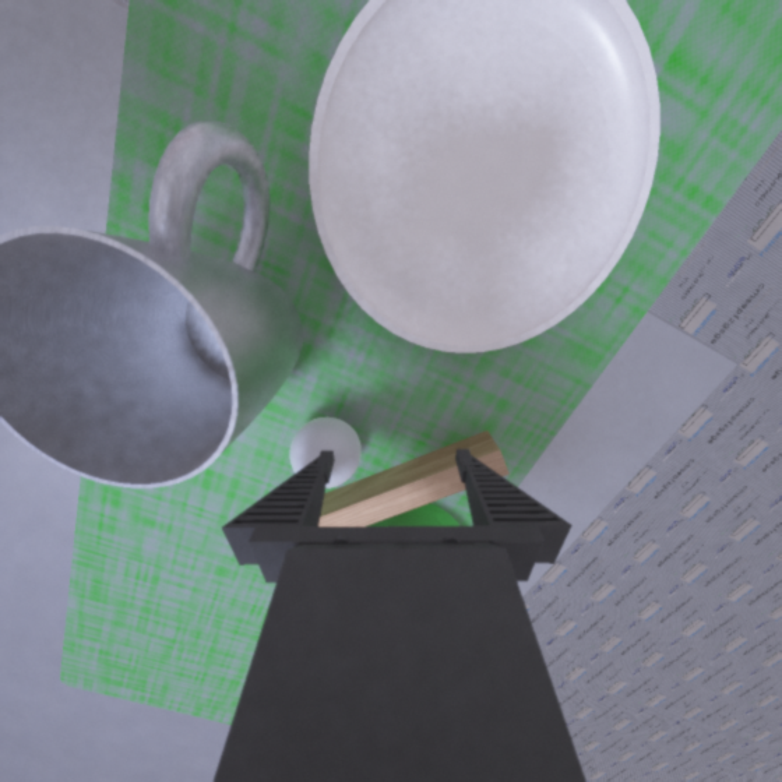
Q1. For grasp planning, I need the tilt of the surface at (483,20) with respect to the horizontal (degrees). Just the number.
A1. 0

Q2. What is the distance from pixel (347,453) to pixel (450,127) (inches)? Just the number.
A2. 6.3

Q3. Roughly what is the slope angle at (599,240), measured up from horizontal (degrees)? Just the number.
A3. 26

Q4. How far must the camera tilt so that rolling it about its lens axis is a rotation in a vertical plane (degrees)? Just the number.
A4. 70

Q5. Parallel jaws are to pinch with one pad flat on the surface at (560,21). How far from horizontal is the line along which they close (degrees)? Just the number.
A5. 67

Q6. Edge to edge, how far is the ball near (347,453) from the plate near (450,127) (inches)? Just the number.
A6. 2.2

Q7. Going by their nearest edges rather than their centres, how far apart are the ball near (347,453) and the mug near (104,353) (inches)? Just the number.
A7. 0.9

